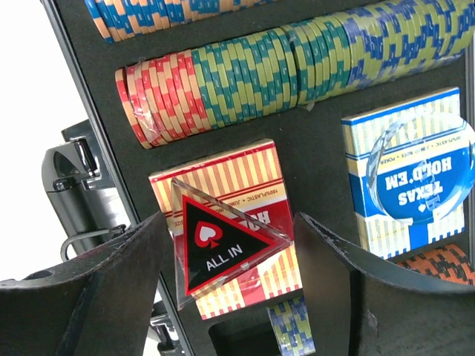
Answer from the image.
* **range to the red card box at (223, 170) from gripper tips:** 2.6 cm
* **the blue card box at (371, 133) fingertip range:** 8.7 cm
